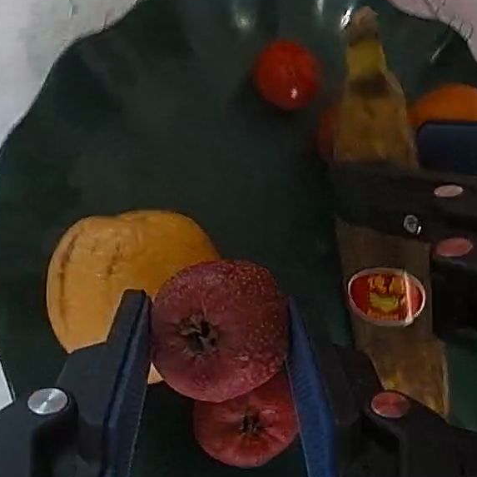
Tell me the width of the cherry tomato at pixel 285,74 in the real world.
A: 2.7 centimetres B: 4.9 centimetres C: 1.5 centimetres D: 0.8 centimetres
A
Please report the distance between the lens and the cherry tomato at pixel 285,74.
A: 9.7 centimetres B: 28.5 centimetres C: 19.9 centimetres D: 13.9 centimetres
C
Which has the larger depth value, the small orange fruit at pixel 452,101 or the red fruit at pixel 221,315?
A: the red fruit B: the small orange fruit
B
